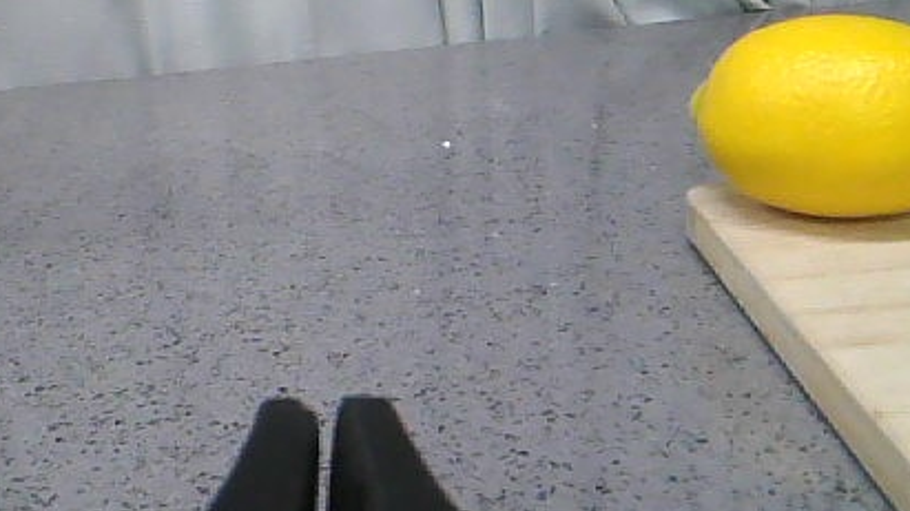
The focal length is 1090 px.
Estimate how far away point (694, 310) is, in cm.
34.5
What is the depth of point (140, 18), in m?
0.716
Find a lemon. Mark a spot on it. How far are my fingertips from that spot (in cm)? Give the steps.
Where the fingertips would meet: at (323, 476), depth ~ 11.6 cm
Lemon: at (829, 116), depth ~ 32.2 cm
Forward = object depth - fingertip depth = 32.2 - 11.6 = 20.6 cm
Right of the fingertips ~ 14.8 cm
Down from the fingertips ~ -4.8 cm
Straight-line distance = sqrt(forward**2 + right**2 + down**2) = sqrt(20.6**2 + 14.8**2 + (-4.8)**2) = 25.8 cm
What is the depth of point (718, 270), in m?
0.356
